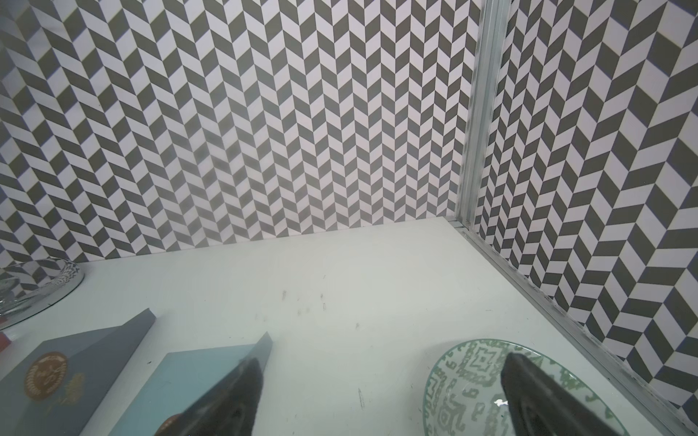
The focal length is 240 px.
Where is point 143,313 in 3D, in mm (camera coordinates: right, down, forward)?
(-259, 92, 280)

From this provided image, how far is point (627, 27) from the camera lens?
0.238m

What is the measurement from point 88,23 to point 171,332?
0.401 meters

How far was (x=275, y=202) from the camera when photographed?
0.469 meters

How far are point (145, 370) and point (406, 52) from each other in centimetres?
52.6

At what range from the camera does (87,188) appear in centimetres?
40.1

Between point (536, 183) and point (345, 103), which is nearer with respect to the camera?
point (536, 183)

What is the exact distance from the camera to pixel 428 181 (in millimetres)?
509

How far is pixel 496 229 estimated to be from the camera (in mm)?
457

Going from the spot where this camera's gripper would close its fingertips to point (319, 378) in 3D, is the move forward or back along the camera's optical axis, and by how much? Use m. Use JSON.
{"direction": "forward", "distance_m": 0.136}

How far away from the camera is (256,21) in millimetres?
359

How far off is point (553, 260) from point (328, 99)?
1.371 ft

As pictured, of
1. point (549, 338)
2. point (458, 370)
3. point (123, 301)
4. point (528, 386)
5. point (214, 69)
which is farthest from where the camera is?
point (214, 69)

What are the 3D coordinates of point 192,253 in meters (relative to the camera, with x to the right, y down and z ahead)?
(-0.309, 0.043, 0.429)

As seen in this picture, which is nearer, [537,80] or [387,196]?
[537,80]

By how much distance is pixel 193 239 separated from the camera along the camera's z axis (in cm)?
46.5

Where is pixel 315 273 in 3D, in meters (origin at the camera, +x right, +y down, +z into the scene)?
(-0.078, 0.065, 0.370)

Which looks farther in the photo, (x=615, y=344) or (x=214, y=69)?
(x=214, y=69)

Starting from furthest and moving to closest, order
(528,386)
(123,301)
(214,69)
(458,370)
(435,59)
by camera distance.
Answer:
1. (435,59)
2. (214,69)
3. (123,301)
4. (458,370)
5. (528,386)

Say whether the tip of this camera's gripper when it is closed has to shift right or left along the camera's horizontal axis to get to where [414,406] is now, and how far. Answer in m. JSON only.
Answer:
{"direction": "right", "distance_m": 0.039}

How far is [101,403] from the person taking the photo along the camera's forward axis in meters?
0.215

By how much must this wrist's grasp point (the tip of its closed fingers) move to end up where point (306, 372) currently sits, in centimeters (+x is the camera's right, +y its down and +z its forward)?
(-5.9, 8.1, 14.1)

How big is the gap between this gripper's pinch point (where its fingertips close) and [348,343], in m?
0.182

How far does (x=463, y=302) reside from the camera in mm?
313

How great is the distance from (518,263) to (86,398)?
54.6cm

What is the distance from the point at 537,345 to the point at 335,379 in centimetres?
21.5

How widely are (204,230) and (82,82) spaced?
0.823 ft
